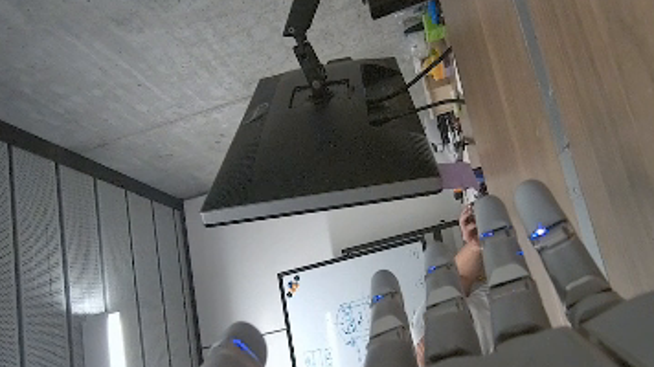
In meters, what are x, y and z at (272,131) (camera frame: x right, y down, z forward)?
(-0.109, -0.094, 0.874)

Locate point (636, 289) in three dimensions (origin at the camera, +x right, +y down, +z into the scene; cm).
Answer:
(15.1, 4.7, 18.6)

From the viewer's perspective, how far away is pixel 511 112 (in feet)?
1.136

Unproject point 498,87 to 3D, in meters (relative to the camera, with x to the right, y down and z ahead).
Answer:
(0.156, -0.078, 0.376)

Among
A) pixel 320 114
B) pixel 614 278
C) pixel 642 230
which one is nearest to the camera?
pixel 642 230

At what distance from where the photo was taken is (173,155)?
2.623 meters

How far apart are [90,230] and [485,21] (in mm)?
2450

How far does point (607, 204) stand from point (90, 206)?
2.625 m

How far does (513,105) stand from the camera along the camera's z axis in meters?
0.338

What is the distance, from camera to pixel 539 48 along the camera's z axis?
26.2cm

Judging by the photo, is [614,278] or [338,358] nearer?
[614,278]

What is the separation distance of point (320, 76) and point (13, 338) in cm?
168.8

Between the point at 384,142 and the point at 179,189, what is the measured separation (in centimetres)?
274.9

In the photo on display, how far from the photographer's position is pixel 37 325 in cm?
181.6

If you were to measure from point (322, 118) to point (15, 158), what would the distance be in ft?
5.947

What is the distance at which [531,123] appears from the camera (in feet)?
0.992

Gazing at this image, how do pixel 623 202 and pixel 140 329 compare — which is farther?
pixel 140 329

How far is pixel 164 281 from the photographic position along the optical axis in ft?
9.353

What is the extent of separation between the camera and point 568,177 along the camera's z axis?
9.71 inches

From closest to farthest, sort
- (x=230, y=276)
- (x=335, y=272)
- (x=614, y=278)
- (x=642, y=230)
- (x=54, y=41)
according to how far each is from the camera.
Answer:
(x=642, y=230) < (x=614, y=278) < (x=54, y=41) < (x=335, y=272) < (x=230, y=276)

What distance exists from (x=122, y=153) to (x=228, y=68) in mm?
972

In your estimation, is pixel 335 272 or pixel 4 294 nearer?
pixel 4 294

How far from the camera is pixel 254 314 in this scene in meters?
3.045
